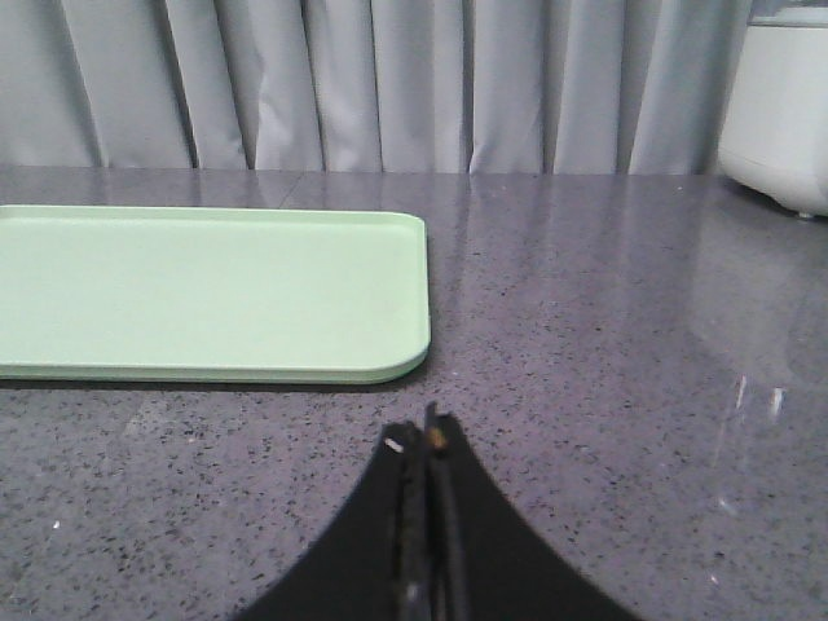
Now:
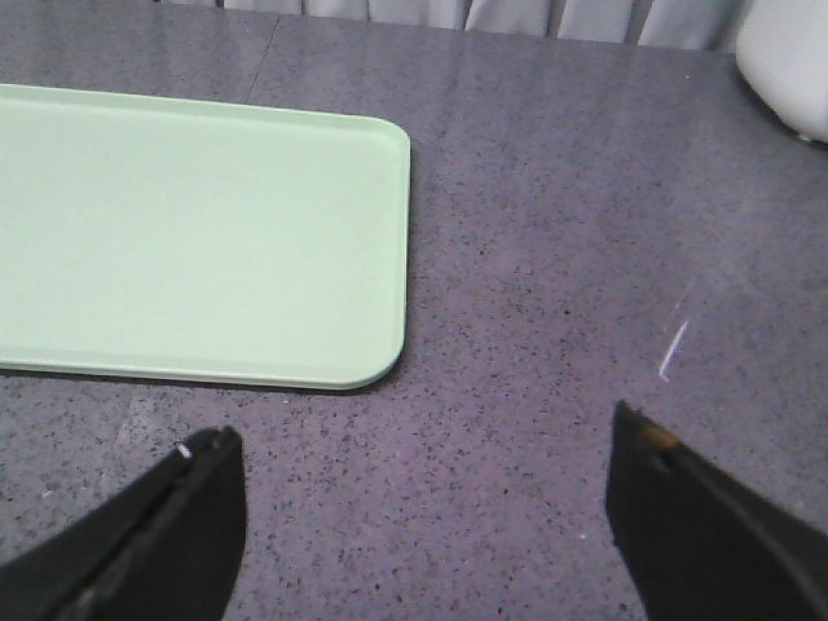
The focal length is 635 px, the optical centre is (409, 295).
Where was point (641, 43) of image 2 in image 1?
[631, 172]
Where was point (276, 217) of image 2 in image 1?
[298, 278]
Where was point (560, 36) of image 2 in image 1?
[556, 173]
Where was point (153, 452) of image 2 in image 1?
[162, 439]
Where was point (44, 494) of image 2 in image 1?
[38, 475]
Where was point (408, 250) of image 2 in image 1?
[429, 294]
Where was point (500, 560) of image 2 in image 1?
[560, 517]
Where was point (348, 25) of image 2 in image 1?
[365, 175]
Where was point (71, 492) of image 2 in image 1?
[69, 472]
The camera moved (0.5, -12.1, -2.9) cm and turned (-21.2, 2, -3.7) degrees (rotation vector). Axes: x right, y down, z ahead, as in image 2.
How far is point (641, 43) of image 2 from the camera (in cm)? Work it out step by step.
Same point in image 1: (631, 172)
Lens distortion: small
Corrected for the turn = (631, 172) rotated by (21.2, -2, 3.7) degrees = (655, -83)
Parallax in y = -83 - 43 = -126 px
Pixels from centre = -83 - 295 = -378 px
Depth = (focal length * move down - pixels from centre * move ahead) / parallax = (635 * (-12.1) - (-378) * (-2.9)) / (-126) = (-7683.5 - 1096.2) / (-126) = -8779.7 / (-126) = 69.7 cm
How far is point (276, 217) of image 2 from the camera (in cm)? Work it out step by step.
Same point in image 1: (298, 278)
Lens distortion: small
Corrected for the turn = (298, 278) rotated by (21.2, -2, 3.7) degrees = (274, 19)
Parallax in y = 19 - 217 = -198 px
Pixels from centre = 19 - 295 = -276 px
Depth = (focal length * move down - pixels from centre * move ahead) / parallax = (635 * (-12.1) - (-276) * (-2.9)) / (-198) = (-7683.5 - 800.4) / (-198) = -8483.9 / (-198) = 42.8 cm
